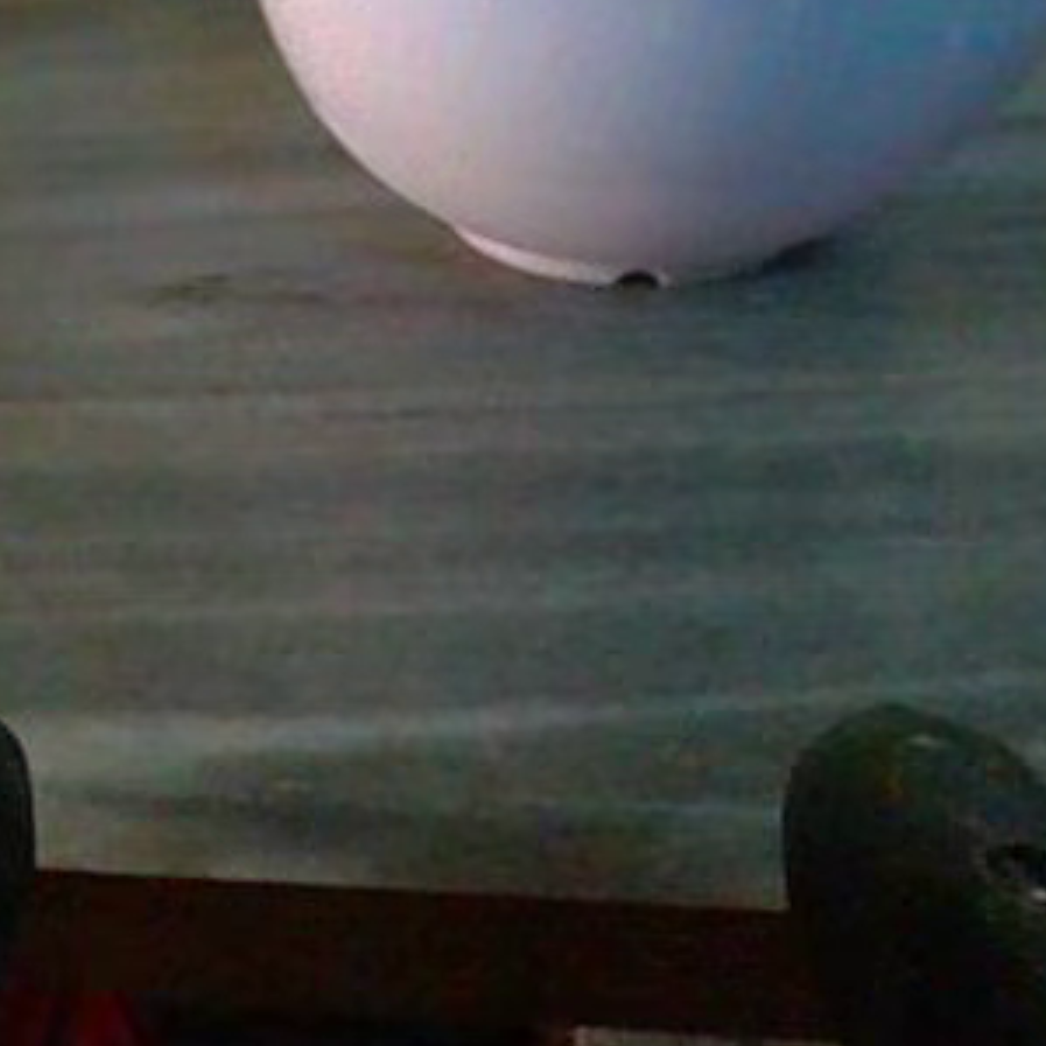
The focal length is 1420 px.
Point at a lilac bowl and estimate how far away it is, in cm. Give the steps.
Position in the image: (666, 50)
Edge pixels: (295, 78), (1023, 78)
Apparent size = 1023 - 295 = 728 px
Real size ≈ 11.2 cm
Distance = focal length * real size / apparent size = 1420 * 11.2 / 728 = 21.8 cm
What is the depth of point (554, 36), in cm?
20.2
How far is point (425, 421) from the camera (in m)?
0.216
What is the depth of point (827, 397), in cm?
21.9
